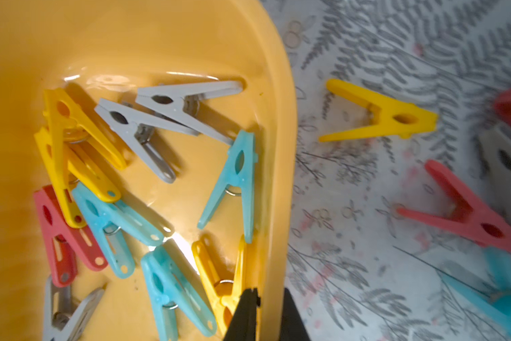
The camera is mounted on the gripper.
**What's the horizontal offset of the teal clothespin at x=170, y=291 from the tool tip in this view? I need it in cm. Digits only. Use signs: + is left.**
5

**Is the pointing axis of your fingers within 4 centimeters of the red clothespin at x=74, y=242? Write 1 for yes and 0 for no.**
0

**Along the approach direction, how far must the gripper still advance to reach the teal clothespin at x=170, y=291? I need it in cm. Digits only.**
2

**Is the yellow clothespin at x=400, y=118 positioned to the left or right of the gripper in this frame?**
right

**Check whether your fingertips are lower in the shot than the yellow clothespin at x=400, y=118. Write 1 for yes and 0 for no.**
1

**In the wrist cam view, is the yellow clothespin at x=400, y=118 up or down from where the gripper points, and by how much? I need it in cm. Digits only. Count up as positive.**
6

